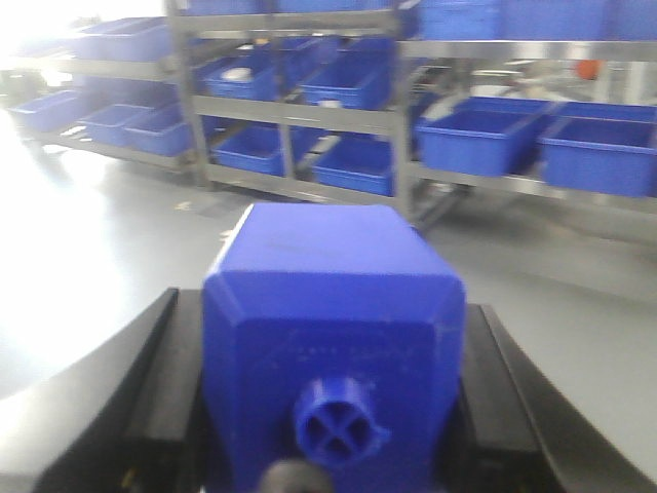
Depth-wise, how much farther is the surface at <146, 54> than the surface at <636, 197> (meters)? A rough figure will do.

roughly 1.2m

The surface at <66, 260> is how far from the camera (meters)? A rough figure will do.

roughly 2.4m

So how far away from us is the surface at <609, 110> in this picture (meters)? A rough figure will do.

roughly 2.0m

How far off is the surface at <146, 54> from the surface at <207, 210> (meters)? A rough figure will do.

roughly 0.9m

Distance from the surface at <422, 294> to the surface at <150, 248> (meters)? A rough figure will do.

roughly 2.5m

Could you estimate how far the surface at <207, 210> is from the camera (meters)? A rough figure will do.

roughly 2.8m

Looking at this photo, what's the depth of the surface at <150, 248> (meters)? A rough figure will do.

roughly 2.5m

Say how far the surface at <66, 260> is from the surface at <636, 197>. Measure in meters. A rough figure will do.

roughly 2.4m

